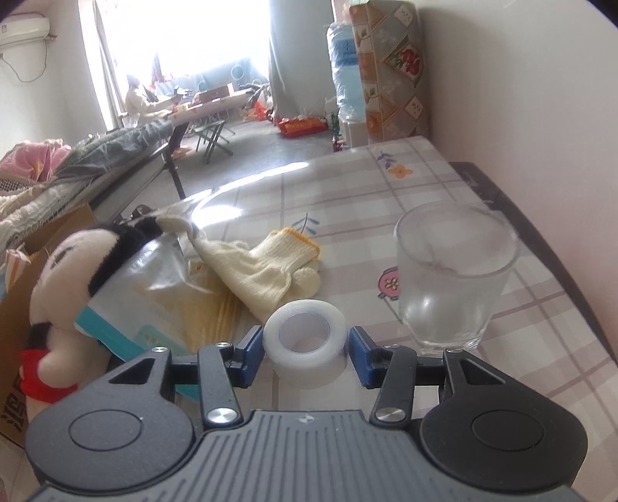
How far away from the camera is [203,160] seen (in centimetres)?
218.4

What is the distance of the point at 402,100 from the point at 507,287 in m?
0.685

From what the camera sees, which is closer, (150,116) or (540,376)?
(540,376)

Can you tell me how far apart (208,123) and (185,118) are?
29.3cm

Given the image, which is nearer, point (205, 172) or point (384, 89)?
point (384, 89)

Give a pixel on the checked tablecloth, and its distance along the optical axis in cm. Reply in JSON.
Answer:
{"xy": [348, 193], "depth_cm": 35.7}

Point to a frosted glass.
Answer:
(456,274)

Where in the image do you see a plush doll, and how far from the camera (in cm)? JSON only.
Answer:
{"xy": [66, 294], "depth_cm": 14.7}

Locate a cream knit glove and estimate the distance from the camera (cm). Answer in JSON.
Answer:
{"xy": [270, 267], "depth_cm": 23.5}

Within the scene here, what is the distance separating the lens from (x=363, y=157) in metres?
0.414

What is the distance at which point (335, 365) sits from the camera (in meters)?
0.122

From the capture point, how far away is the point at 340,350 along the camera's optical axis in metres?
0.122

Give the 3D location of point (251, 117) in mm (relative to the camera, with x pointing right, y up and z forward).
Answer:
(-681, 1764, 3138)

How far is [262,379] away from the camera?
7.11 inches

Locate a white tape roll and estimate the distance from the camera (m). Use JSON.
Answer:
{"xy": [305, 340], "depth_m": 0.137}

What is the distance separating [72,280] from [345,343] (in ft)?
0.606

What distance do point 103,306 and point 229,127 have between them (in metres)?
3.381

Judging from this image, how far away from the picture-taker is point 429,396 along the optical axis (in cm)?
14.3

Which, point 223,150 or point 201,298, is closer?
point 201,298

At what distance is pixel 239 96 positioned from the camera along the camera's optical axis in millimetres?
2193

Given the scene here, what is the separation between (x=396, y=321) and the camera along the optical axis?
0.652ft

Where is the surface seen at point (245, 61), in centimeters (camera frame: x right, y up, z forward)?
(-79.0, 257.1, 295.9)
